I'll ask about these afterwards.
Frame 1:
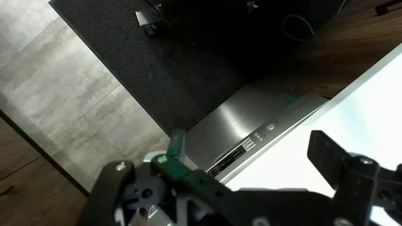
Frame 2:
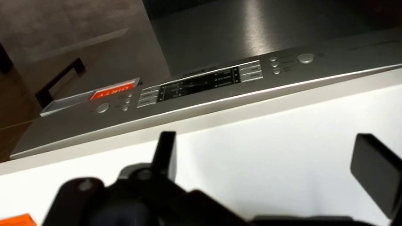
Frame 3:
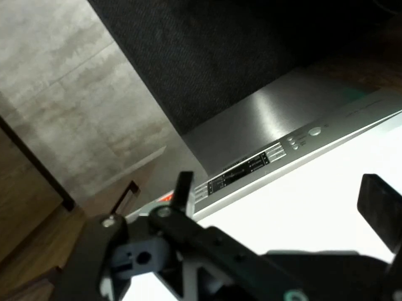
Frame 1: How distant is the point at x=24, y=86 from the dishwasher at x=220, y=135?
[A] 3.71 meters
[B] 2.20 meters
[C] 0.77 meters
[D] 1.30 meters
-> D
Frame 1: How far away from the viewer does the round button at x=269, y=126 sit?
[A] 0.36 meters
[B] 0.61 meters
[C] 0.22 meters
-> B
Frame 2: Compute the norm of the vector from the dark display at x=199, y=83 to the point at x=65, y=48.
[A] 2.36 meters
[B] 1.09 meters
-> B
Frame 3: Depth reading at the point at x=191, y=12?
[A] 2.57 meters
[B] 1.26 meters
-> B
